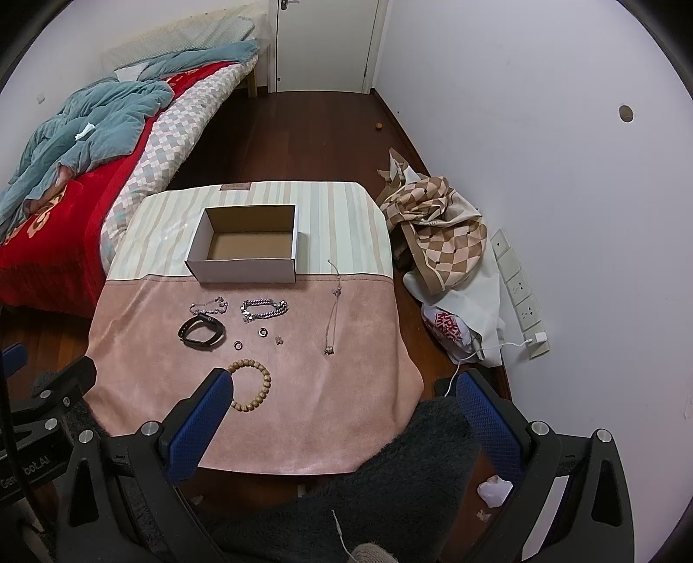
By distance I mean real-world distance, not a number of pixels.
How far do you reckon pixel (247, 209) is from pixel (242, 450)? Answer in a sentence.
I get 0.39 meters.
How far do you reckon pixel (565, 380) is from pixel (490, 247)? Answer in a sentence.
I get 0.52 meters.
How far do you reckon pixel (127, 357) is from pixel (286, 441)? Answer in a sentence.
I get 0.31 meters.
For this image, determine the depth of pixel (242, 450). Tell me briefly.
About 0.31 meters from the camera.
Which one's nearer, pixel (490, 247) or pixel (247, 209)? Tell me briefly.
Pixel (247, 209).
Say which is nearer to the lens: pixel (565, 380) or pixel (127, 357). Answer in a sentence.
Pixel (127, 357) is the nearer one.
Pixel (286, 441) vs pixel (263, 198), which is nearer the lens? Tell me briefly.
Pixel (286, 441), I think.
